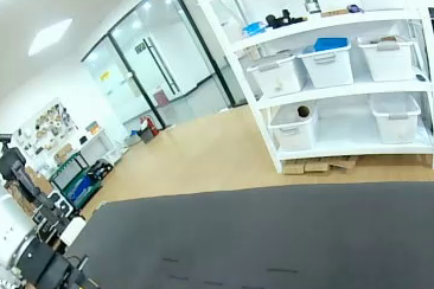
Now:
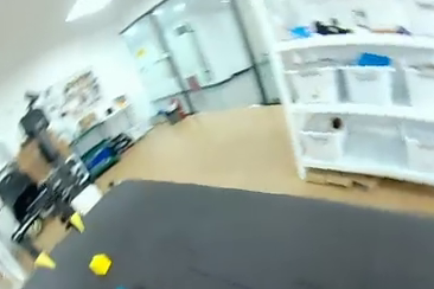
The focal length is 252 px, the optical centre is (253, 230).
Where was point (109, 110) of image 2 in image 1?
[83, 139]
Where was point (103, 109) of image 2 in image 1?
[77, 139]
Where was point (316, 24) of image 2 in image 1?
[267, 18]
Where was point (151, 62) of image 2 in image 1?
[116, 83]
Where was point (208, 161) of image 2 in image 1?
[186, 172]
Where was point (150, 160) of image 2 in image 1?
[129, 181]
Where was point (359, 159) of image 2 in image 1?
[333, 142]
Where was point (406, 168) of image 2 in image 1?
[380, 143]
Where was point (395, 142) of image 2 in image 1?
[366, 119]
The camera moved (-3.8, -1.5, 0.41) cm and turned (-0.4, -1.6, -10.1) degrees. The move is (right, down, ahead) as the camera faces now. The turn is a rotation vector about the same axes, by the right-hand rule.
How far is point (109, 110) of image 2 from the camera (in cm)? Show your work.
In image 1: (83, 139)
Lens distortion: too large to triangulate
Estimated depth ≈ 394.2 cm
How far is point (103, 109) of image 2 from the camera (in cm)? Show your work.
In image 1: (77, 139)
Lens distortion: too large to triangulate
Estimated depth ≈ 382.8 cm
